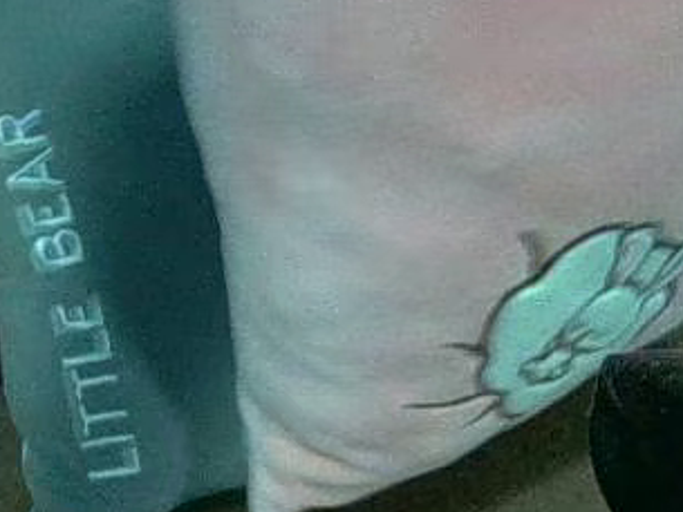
[request] Guess how far pixel (x=487, y=86) is from the lens. In cm, please. Return JSON.
[reply] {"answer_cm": 15.2}
[request] Is the distance from the camera to pixel (x=679, y=441) smaller than the distance from the camera to pixel (x=278, y=495)? Return JSON.
[reply] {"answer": true}
[request] I need to know which of pixel (x=238, y=88) and pixel (x=48, y=112) is farther from the camera. Return JSON.
[reply] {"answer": "pixel (x=48, y=112)"}
